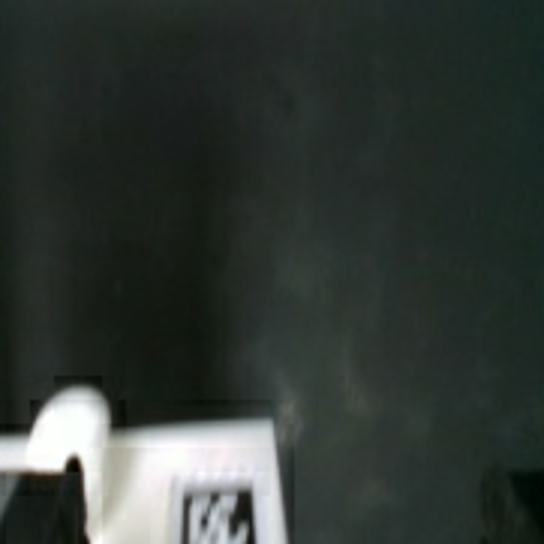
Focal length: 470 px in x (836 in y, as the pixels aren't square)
Is the surface at <434, 338> nearer than 50 centimetres to the camera or not?
Yes
Find the distance between the surface at <223, 100> and the camera. A rough figure will do. Don't use digits.
Eighteen centimetres
From the camera's viewpoint, is the surface at <64, 55> closer in than the surface at <362, 232>?
Yes
